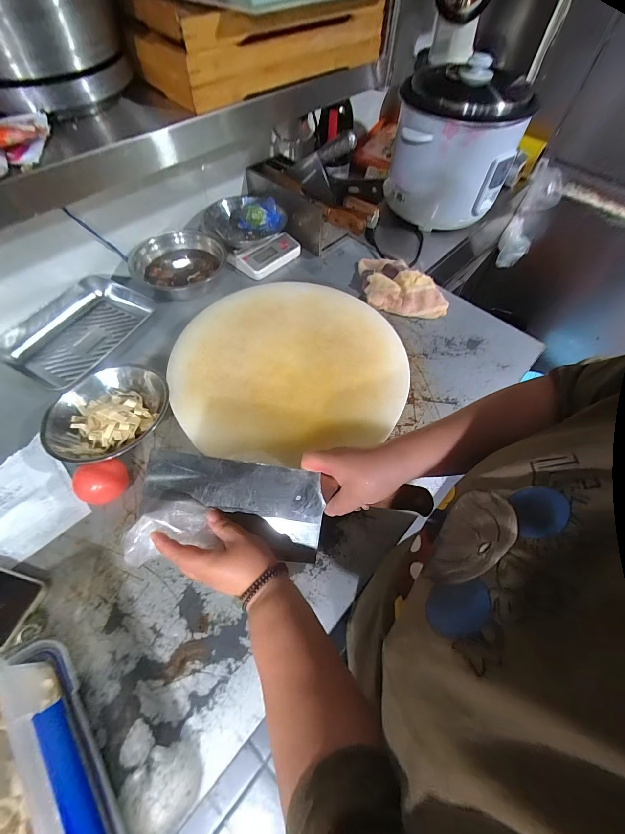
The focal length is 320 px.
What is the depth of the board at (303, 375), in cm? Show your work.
Edge pixels: (166, 375), (410, 375)
Actual span: about 44.2 cm
Span in pixels = 410 - 166 = 244 px
Distance = focal length * actual span / span in pixels = 320 * 44.2 / 244 = 58.0 cm
